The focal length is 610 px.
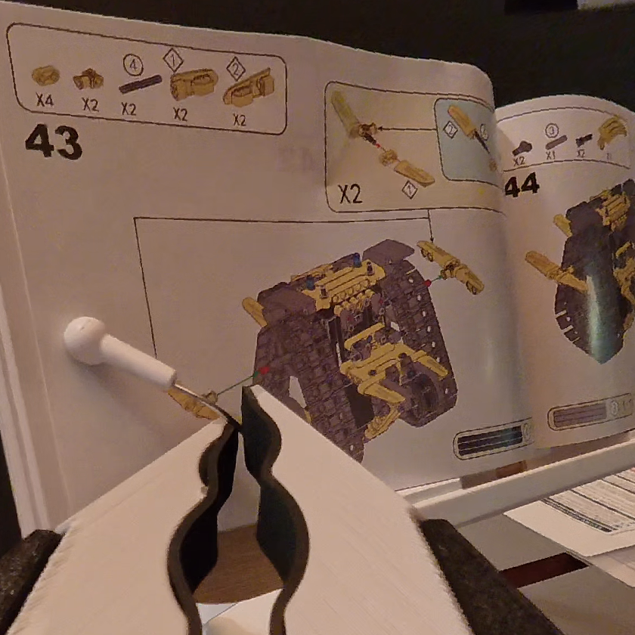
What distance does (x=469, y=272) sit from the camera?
0.219m

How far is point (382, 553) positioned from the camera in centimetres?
8.7

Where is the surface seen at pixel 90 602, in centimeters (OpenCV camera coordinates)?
(-3.0, 3.8, 7.2)

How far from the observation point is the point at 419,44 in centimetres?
23.5

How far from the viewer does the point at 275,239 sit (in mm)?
179

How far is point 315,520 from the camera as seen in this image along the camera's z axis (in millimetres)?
92

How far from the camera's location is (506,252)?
0.233 metres

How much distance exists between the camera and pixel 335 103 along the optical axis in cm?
20.2

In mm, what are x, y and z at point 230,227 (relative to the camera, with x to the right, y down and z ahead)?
(-24, -21, 171)

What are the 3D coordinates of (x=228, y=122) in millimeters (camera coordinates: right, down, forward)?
(-25, -48, 178)

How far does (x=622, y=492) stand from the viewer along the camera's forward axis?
1.927 ft

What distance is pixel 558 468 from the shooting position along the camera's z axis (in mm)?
220
